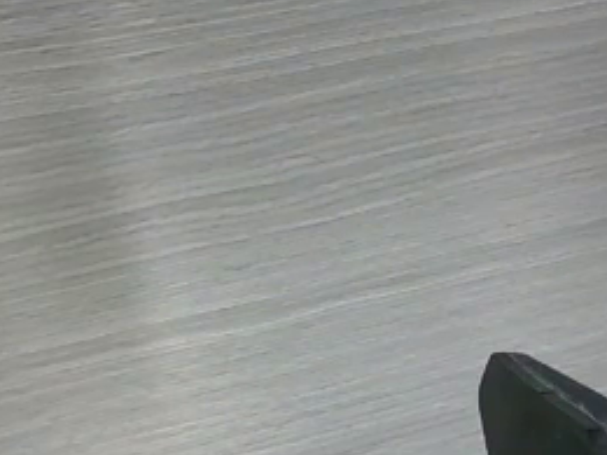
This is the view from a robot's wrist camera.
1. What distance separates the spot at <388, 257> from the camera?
15.2 in
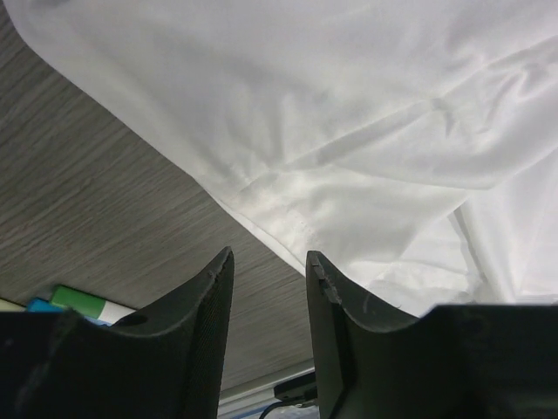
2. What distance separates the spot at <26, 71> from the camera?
4.9 in
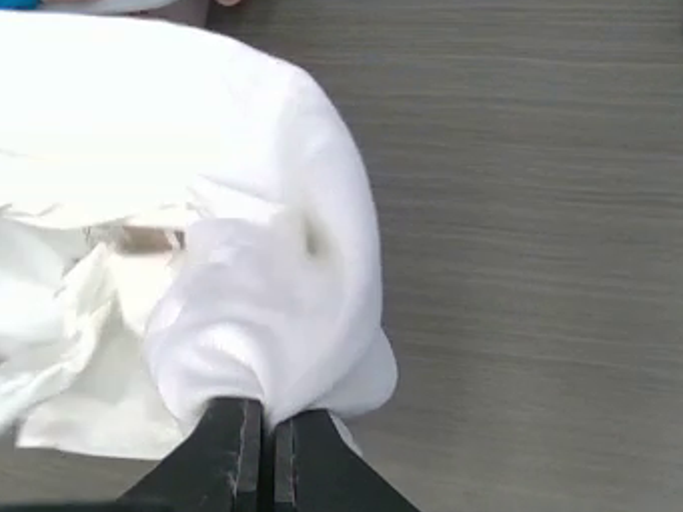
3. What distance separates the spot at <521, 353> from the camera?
19.9 in
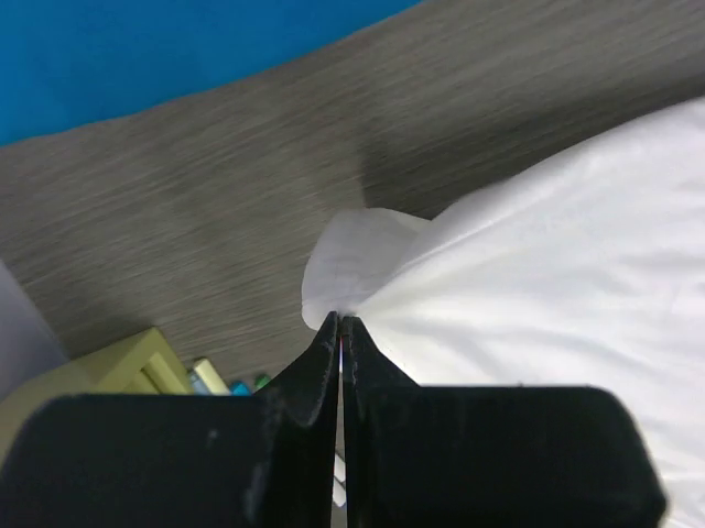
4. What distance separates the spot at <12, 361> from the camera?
13.5 in
